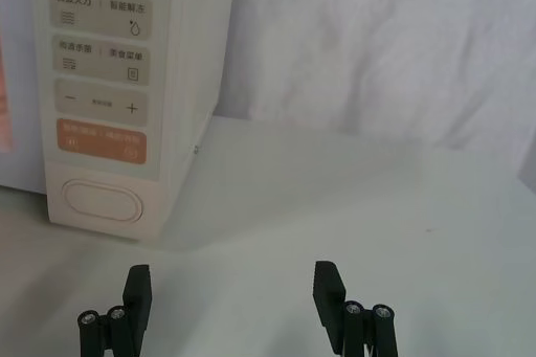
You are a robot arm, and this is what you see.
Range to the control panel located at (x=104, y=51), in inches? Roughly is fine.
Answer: 9 in.
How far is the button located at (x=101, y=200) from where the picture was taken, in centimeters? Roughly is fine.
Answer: 28 cm.
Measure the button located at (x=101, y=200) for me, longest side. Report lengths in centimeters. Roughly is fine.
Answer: 6 cm.
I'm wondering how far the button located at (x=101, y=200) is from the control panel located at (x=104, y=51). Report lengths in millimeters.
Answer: 103 mm.
